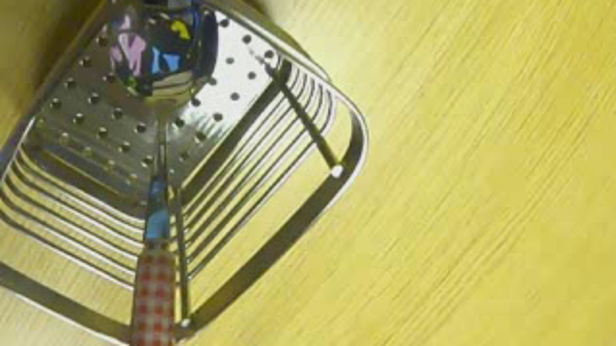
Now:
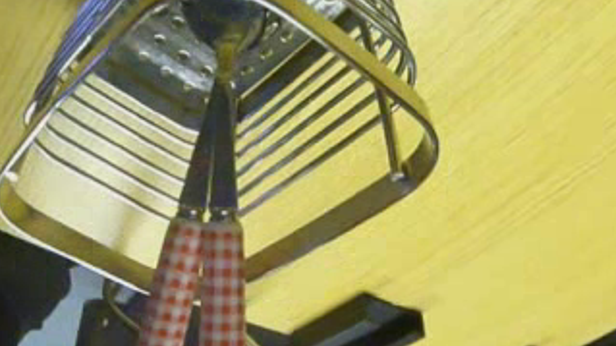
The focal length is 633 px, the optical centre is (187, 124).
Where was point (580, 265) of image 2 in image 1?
[540, 323]
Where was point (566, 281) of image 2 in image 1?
[529, 342]
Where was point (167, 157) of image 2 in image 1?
[116, 259]
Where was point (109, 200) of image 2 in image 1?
[61, 315]
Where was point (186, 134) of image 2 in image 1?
[133, 229]
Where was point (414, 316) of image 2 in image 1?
out of view
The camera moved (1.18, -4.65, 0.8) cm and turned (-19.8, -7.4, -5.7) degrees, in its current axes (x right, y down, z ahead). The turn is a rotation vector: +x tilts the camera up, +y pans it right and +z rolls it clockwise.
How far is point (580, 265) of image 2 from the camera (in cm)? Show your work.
Match in image 1: (540, 323)
Lens distortion: too large to triangulate
Depth ~ 29.9 cm
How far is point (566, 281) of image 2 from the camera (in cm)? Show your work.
Match in image 1: (529, 342)
Lens distortion: too large to triangulate
Depth ~ 31.0 cm
